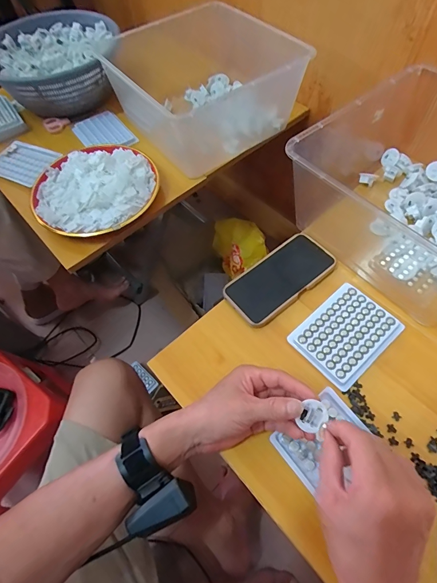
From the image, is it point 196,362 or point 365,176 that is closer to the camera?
point 196,362

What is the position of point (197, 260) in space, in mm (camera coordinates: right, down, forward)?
(-62, -92, 989)

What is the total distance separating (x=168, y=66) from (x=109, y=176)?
1.013 ft

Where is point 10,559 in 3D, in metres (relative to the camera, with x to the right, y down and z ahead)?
(-0.182, 0.235, 0.300)

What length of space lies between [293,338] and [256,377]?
0.10 meters

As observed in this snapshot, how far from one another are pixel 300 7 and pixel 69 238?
21.28 inches

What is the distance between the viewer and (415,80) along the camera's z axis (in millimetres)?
495

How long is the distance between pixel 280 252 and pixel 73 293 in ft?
2.10

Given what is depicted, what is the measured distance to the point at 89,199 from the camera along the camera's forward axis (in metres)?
0.53

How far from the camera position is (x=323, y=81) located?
61.3 centimetres

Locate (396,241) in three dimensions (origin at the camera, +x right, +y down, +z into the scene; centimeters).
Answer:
(25.6, -7.1, 48.3)

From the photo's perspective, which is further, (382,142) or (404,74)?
(382,142)

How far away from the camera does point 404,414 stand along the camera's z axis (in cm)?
39.9

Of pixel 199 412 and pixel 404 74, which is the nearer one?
pixel 199 412

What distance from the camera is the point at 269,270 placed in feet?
1.64

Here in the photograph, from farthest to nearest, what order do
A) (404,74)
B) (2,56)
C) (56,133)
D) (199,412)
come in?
(56,133) > (2,56) > (404,74) > (199,412)

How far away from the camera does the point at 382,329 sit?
0.44 metres

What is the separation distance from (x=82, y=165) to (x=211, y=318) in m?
0.34

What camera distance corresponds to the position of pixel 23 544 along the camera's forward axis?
30.7 cm

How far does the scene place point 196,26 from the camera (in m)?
0.60

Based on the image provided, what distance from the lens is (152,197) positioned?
54.6 cm

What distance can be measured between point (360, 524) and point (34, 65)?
31.13 inches

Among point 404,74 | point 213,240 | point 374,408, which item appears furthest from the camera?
point 213,240
